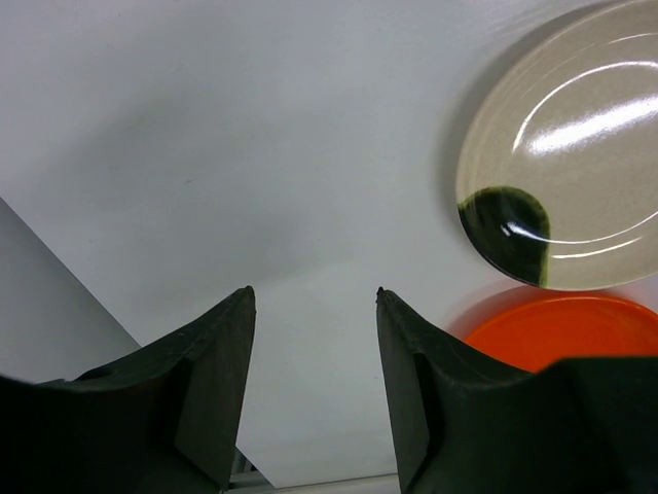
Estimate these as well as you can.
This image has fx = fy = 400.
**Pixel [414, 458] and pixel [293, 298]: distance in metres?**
It comes to 0.210 m.

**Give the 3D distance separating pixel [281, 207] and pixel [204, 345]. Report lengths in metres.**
Roughly 0.161 m in a straight line.

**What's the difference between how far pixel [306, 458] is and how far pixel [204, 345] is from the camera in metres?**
Pixel [306, 458] is 0.310 m farther back.

